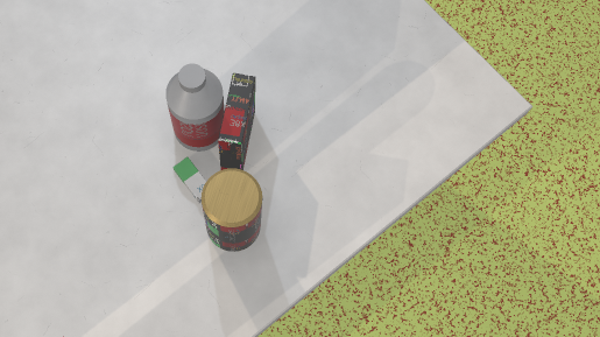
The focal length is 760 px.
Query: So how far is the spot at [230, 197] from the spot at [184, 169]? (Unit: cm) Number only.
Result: 14
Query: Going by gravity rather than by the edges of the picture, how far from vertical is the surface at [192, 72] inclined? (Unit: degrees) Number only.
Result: 90
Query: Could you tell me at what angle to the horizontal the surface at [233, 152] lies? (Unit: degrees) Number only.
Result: 90
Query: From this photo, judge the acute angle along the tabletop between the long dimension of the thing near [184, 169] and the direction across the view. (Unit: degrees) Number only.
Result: 52
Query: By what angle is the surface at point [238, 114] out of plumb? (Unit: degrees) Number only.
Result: 90
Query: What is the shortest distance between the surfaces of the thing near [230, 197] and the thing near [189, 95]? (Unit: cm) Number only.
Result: 7
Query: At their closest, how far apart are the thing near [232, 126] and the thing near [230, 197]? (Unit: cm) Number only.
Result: 3
